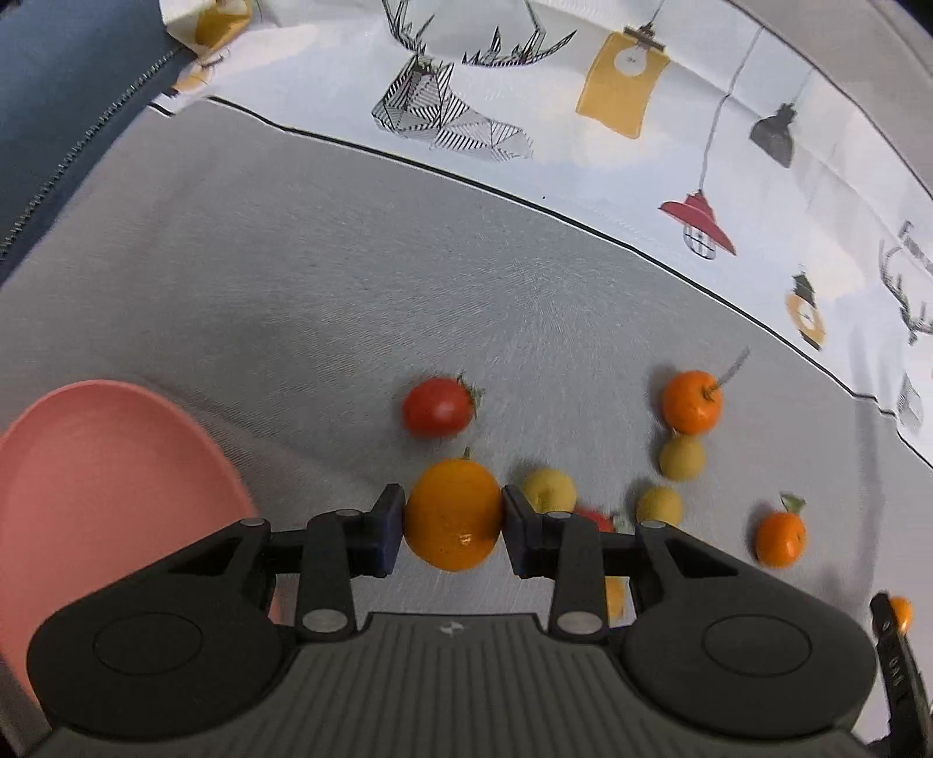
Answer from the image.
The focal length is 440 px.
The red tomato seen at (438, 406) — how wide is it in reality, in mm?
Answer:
35 millimetres.
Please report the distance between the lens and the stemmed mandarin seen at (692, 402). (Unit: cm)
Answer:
21.9 centimetres.
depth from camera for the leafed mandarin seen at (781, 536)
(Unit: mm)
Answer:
207 millimetres.
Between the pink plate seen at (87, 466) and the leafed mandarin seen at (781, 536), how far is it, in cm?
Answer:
40.3 centimetres.
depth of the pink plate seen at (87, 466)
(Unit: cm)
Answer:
16.1 centimetres.
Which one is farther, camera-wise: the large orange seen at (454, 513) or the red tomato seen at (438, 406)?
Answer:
The red tomato.
